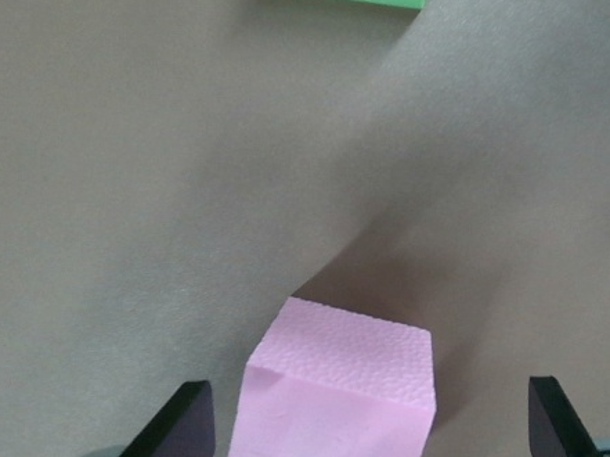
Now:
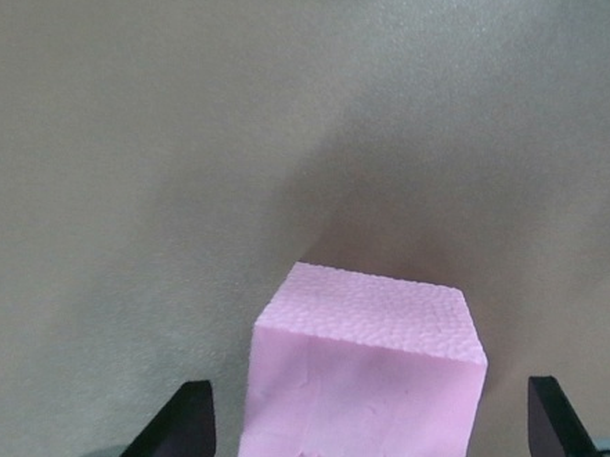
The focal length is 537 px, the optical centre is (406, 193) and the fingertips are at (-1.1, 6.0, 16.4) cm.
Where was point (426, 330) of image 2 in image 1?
[390, 374]
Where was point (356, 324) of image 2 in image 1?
[330, 366]
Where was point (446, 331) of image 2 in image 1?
[406, 376]
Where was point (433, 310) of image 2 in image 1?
[400, 354]
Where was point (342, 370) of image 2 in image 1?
[315, 405]
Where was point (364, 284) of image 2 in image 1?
[345, 323]
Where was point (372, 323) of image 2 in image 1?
[345, 365]
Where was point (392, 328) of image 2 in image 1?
[361, 372]
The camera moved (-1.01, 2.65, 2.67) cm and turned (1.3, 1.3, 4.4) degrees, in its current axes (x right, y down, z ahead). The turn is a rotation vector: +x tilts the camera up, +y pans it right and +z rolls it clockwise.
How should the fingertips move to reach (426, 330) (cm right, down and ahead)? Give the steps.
In image 1: (390, 374)
Lens distortion: small
Without the rotation = (390, 374) rotated by (-1.3, -1.3, -4.4) degrees = (392, 389)
Disparity in y = 389 − 330 = 59 px
Pixels from centre = 389 − 193 = 196 px
Depth = (focal length × move down − pixels from centre × move ahead) ÷ disparity = (537 × 2.65 − 196 × 2.67) ÷ 59 = (1423.05 − 523.32) ÷ 59 = 899.73 ÷ 59 = 15.2 cm
Right of the camera = (x − centre x) × depth ÷ focal length = (426 − 406) × 15.2 ÷ 537 = 0.6 cm
Down from the camera = (y − centre y) × depth ÷ focal length = (330 − 193) × 15.2 ÷ 537 = 3.9 cm
From the fingertips = (right, down, depth) − fingertips = (0.6, 3.9, 15.2) − (-1.1, 6.0, 16.4) = (1.7, -2.1, -1.2) cm
Between the fingers? no
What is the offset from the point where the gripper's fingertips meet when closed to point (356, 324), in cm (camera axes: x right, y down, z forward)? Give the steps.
In image 1: (330, 366)
Lens distortion: small
Without the rotation = (330, 366) rotated by (-1.3, -1.3, -4.4) degrees = (331, 386)
Disparity in y = 386 − 324 = 62 px
Pixels from centre = 386 − 193 = 193 px
Depth = (focal length × move down − pixels from centre × move ahead) ÷ disparity = (537 × 2.65 − 193 × 2.67) ÷ 62 = (1423.05 − 515.31) ÷ 62 = 907.74 ÷ 62 = 14.6 cm
Right of the camera = (x − centre x) × depth ÷ focal length = (356 − 406) × 14.6 ÷ 537 = -1.4 cm
Down from the camera = (y − centre y) × depth ÷ focal length = (324 − 193) × 14.6 ÷ 537 = 3.6 cm
From the fingertips = (right, down, depth) − fingertips = (-1.4, 3.6, 14.6) − (-1.1, 6.0, 16.4) = (-0.3, -2.4, -1.8) cm
Between the fingers? no
